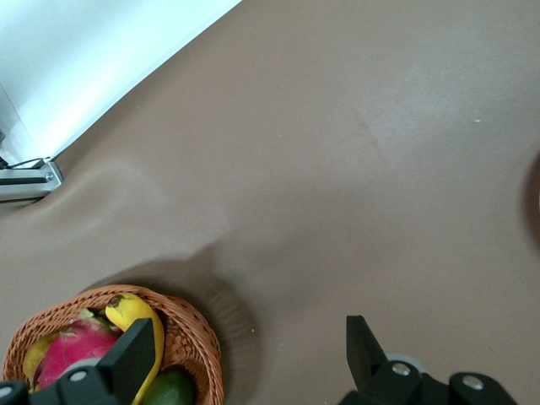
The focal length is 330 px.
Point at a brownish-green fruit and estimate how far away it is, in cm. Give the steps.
Location: (173, 387)
Opposite edges: (149, 386), (195, 386)
Apparent size = 195 - 149 = 46 px
True size: about 6.0 cm
Distance = focal length * true size / apparent size = 330 * 6.0 / 46 = 43.0 cm
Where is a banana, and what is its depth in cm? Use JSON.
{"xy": [126, 308], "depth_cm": 35.1}
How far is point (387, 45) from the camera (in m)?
0.369
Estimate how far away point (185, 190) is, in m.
0.444
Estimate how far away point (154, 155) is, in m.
0.448
